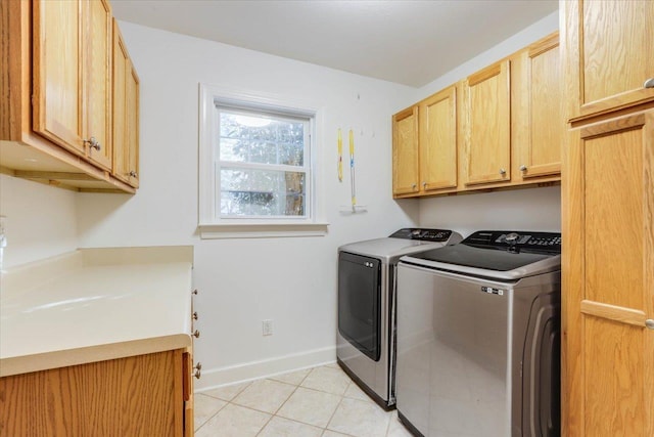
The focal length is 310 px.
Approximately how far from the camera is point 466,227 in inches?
95.8

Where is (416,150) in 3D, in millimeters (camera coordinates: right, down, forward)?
(718, -542, 2475)

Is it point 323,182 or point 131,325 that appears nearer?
point 131,325

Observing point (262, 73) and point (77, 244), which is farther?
point (262, 73)

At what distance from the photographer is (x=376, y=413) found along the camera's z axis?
1.87 metres

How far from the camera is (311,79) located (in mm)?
2482

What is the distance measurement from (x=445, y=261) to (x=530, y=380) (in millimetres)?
587

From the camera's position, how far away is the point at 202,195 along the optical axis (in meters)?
2.12

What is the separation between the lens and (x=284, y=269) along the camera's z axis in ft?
7.79

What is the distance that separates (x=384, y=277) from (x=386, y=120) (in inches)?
59.4

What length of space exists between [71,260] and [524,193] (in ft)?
8.97

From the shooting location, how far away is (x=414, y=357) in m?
1.69

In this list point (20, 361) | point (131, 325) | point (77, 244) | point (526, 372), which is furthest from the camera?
point (77, 244)

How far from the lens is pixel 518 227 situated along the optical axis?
80.0 inches

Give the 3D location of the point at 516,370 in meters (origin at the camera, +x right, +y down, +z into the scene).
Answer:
(0.75, 0.60, 1.22)

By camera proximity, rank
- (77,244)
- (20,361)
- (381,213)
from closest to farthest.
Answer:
(20,361), (77,244), (381,213)

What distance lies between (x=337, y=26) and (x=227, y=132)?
3.51ft

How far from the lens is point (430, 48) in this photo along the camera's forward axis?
7.38ft

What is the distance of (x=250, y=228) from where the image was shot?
7.40 feet

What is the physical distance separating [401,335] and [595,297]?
0.95m

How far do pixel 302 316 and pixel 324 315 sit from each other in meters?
0.18

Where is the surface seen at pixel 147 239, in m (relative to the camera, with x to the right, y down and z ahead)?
(-1.17, 0.14, 2.00)

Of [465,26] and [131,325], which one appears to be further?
[465,26]
